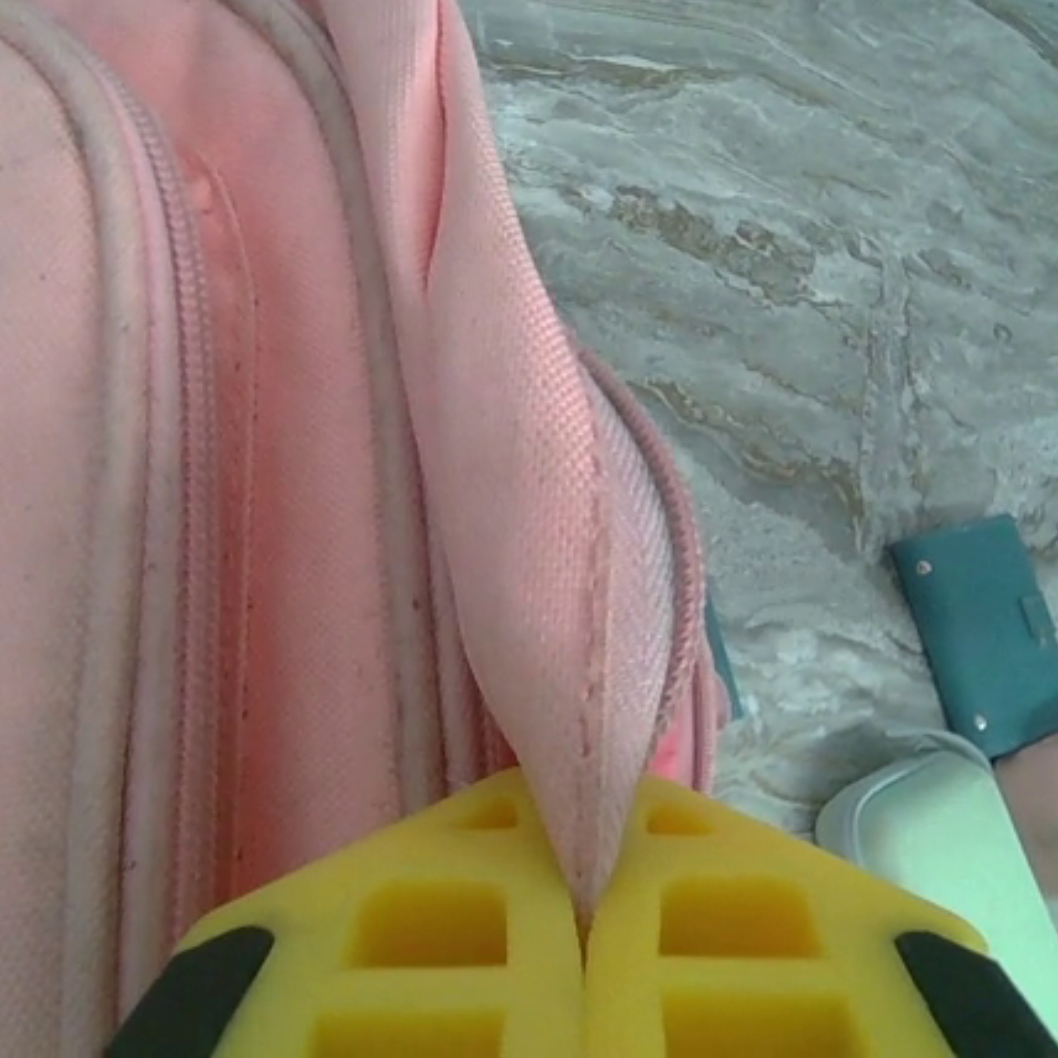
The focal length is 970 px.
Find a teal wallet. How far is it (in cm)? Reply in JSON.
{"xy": [977, 601], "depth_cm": 45.6}
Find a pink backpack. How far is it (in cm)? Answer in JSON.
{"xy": [218, 512], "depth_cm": 11.0}
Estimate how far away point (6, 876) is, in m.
0.10
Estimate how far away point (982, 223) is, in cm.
59.3
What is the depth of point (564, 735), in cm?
7.2
